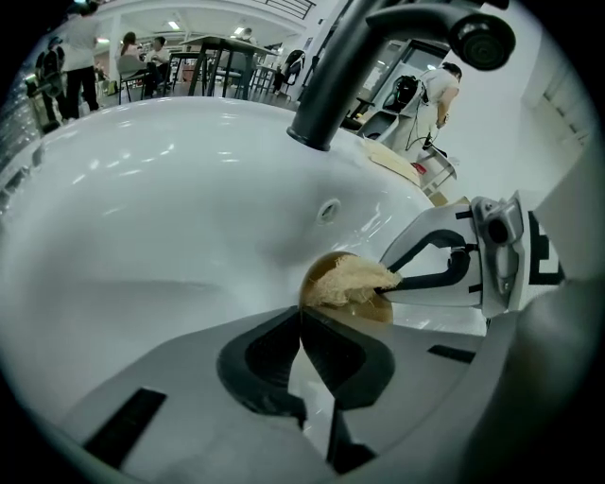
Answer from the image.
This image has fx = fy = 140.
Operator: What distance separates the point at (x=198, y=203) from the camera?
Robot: I'd estimate 70 millimeters.
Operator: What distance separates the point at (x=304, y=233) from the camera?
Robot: I'd estimate 128 millimeters.
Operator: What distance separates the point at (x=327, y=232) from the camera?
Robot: I'd estimate 143 millimeters.
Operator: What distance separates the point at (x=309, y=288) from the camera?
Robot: I'd estimate 115 millimeters.
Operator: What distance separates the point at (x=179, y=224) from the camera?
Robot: I'd estimate 67 millimeters.
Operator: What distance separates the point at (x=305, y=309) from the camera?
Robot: I'd estimate 100 millimeters.
